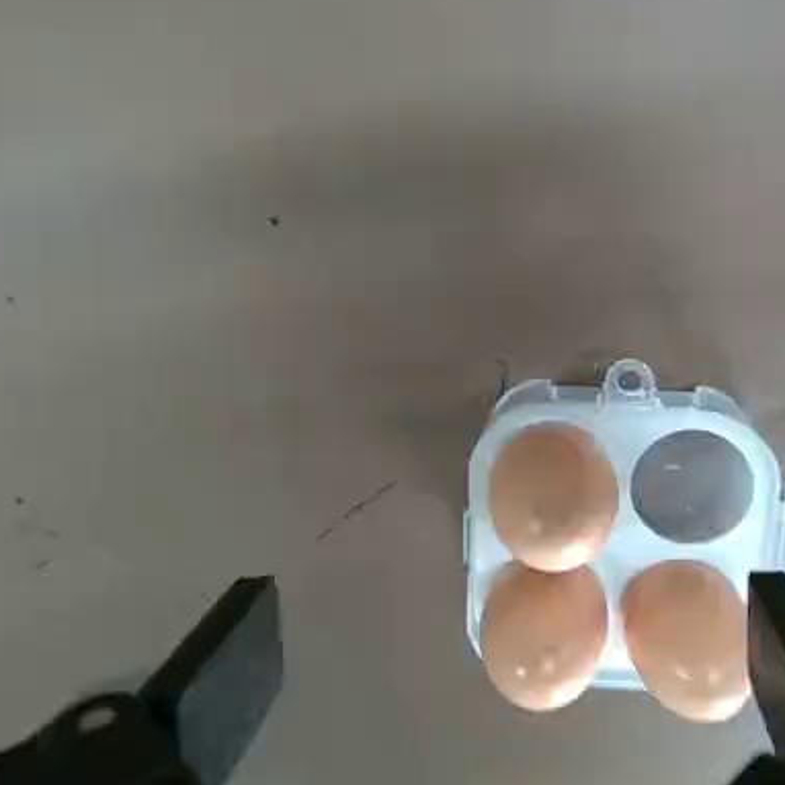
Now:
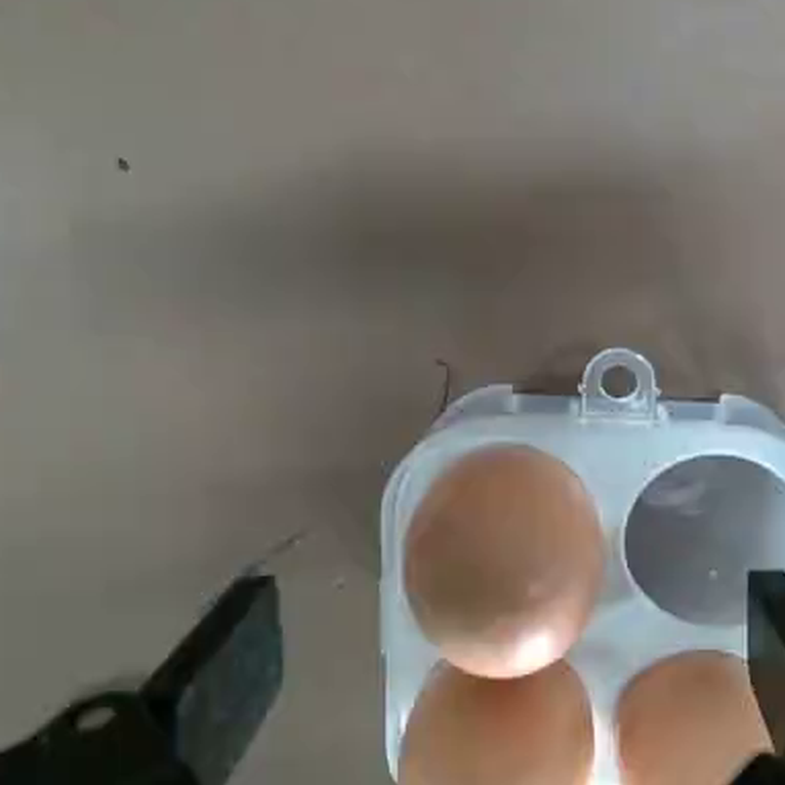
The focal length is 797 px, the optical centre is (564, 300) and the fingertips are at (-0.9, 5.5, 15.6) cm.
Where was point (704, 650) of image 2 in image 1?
[683, 560]
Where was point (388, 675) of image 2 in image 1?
[470, 577]
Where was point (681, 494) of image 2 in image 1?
[669, 455]
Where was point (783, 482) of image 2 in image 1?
[736, 447]
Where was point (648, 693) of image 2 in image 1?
[644, 587]
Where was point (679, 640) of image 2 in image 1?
[666, 553]
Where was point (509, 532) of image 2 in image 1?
[557, 481]
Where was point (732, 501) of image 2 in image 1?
[702, 459]
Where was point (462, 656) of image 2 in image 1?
[526, 557]
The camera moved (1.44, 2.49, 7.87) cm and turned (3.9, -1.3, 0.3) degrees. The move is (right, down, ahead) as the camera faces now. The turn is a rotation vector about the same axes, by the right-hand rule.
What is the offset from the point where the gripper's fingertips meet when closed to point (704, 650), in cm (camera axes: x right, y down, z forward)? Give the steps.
Same point in image 1: (683, 560)
Lens distortion: small, but the shift is too small to rely on once the turn is undone
Estimated depth ≈ 17.5 cm
Right of the camera = (x - centre x) × depth / focal length = (704 - 564) × 17.5 / 797 = 3.1 cm
Down from the camera = (y - centre y) × depth / focal length = (650 - 300) × 17.5 / 797 = 7.7 cm
From the fingertips = (right, down, depth) - fingertips = (3.1, 7.7, 17.5) - (-0.9, 5.5, 15.6) = (4.0, 2.2, 1.9) cm
Is that point where the fingertips would close? no
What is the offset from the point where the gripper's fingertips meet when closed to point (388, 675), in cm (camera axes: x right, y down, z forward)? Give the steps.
Same point in image 1: (470, 577)
Lens distortion: small
With the camera's turn undone = (470, 577) rotated by (-3.9, 1.3, -0.3) degrees = (488, 639)
Disparity in x = 488 - 388 = 100 px
Pixels from centre = 488 - 564 = -76 px
Depth = (focal length × move right - pixels from centre × move ahead) / disparity = (797 × 1.44 - (-76) × 7.87) / 100 = (1147.68 - (-598.12)) / 100 = 1745.8 / 100 = 17.5 cm
Right of the camera = (x - centre x) × depth / focal length = (388 - 564) × 17.5 / 797 = -3.9 cm
Down from the camera = (y - centre y) × depth / focal length = (675 - 300) × 17.5 / 797 = 8.2 cm
From the fingertips = (right, down, depth) - fingertips = (-3.9, 8.2, 17.5) - (-0.9, 5.5, 15.6) = (-3.0, 2.7, 1.9) cm
Is that point where the fingertips would close? no
